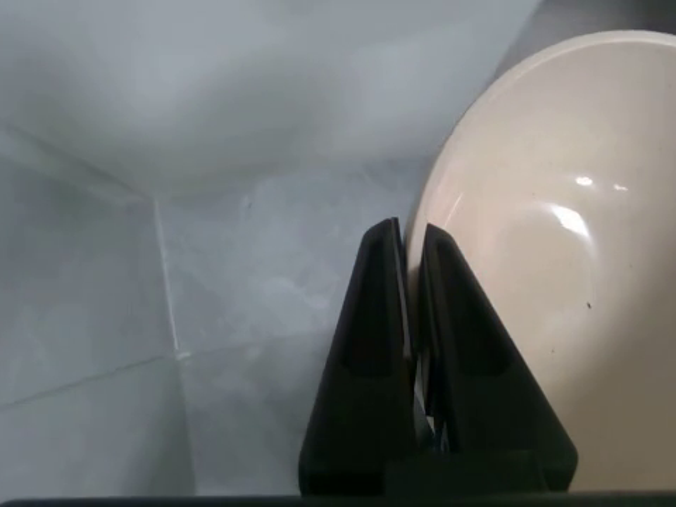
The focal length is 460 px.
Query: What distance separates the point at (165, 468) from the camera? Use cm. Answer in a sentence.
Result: The camera sees the point at (165, 468) at a depth of 60.8 cm.
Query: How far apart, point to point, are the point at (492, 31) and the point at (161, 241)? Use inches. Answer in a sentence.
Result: A straight line from the point at (492, 31) to the point at (161, 241) would be 22.1 in long.
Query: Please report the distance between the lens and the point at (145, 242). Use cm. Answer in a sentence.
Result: From the lens, the point at (145, 242) is about 67.0 cm away.
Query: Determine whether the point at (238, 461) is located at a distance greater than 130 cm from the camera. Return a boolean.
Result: false
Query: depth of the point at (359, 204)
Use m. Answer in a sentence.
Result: The point at (359, 204) appears at a camera distance of 0.735 m.
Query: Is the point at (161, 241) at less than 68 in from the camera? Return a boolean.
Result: true
